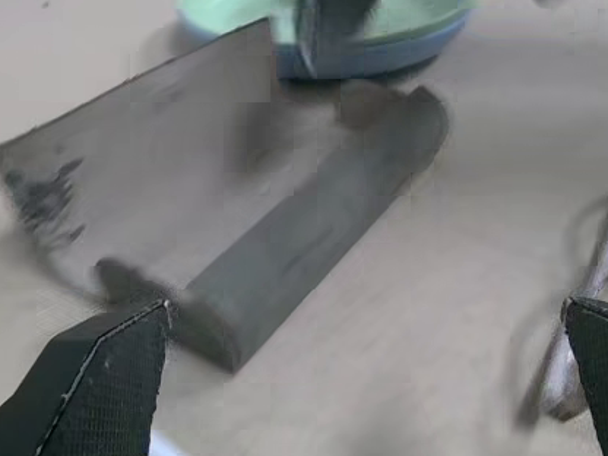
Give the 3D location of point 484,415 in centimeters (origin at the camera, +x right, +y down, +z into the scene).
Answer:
(5.3, 5.5, 16.3)

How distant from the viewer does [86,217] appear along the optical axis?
23.5 centimetres

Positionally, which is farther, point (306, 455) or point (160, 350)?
point (306, 455)

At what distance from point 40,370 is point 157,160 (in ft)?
0.61

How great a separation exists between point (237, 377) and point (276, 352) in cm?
1.6

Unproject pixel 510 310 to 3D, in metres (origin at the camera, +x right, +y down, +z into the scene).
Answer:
(0.072, 0.029, 0.196)

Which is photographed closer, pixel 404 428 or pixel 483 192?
pixel 404 428

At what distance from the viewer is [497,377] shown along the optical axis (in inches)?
6.84

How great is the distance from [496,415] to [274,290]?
0.08 metres

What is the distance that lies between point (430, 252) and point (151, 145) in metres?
0.12

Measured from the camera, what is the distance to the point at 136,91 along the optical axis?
0.764 feet

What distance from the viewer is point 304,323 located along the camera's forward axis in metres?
0.20

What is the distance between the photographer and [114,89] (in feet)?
0.74

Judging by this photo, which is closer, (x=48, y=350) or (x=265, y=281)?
(x=48, y=350)

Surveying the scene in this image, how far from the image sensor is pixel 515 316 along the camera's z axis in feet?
0.64

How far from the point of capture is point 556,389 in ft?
0.56

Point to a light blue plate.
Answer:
(363, 53)

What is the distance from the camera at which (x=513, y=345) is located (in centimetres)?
18.4
